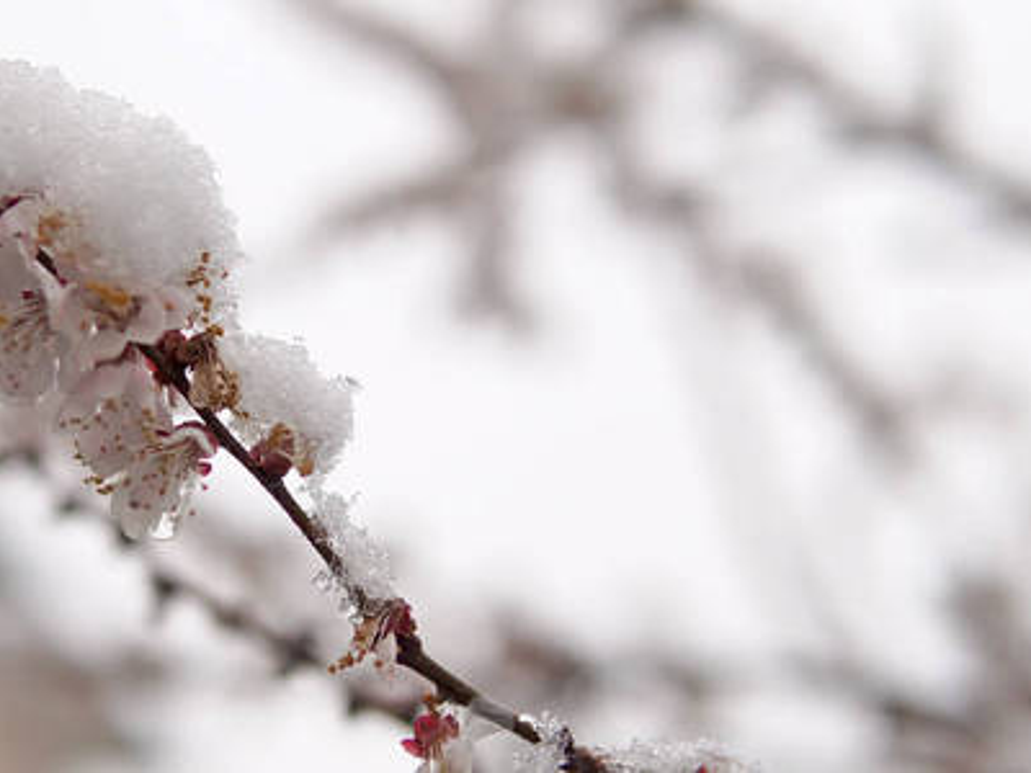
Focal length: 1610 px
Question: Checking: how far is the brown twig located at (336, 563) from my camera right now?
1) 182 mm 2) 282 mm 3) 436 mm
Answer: 2

